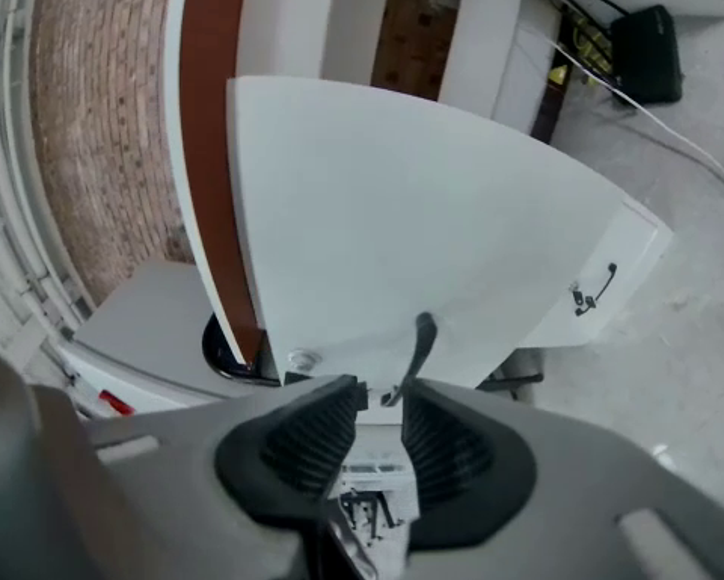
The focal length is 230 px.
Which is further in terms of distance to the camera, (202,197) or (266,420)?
(202,197)

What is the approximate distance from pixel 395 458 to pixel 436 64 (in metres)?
1.384

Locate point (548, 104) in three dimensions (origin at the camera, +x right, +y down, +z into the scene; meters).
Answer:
(0.605, -0.592, 0.464)

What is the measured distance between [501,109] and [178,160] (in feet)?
2.648

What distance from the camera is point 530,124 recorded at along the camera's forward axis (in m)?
0.516

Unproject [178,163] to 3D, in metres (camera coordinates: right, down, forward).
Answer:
(-0.139, -0.090, 0.130)

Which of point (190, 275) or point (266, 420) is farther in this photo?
point (190, 275)

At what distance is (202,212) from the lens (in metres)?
0.169

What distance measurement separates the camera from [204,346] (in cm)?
57.3

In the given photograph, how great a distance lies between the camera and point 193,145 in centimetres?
13.3

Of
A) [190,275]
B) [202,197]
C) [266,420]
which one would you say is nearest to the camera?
[266,420]

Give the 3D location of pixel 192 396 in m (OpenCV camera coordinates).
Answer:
(-0.434, 0.279, 0.495)

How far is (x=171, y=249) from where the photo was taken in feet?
2.987

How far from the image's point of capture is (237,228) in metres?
0.238

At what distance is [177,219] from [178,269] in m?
0.215

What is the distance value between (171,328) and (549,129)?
4.634ft

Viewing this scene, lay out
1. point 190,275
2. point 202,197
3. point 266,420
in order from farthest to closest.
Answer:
point 190,275, point 202,197, point 266,420

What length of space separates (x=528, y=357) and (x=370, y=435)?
0.527 meters

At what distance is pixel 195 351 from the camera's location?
584mm

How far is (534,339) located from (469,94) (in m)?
0.604

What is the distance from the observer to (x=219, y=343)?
58.9 cm

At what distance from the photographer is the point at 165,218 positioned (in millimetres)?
804
